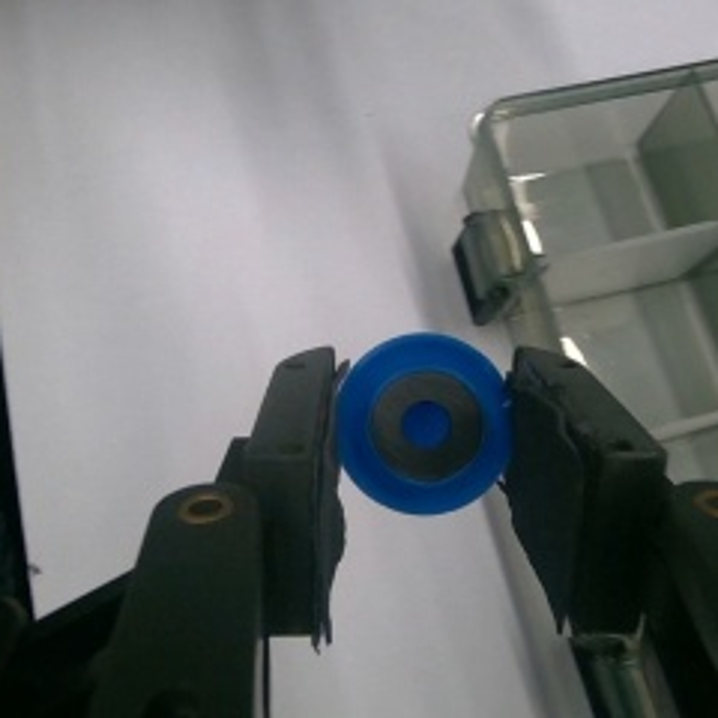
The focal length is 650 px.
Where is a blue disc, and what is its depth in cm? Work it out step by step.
Pixel: (423, 387)
Opposite edges: (424, 336), (424, 513)
Span in the image = 513 - 336 = 177 px
Real span ≈ 2.5 cm
Distance from the camera = focal length * real span / span in the image = 650 * 2.5 / 177 = 9.2 cm
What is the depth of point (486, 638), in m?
0.180
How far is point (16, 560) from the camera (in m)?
0.241
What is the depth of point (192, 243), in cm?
20.8
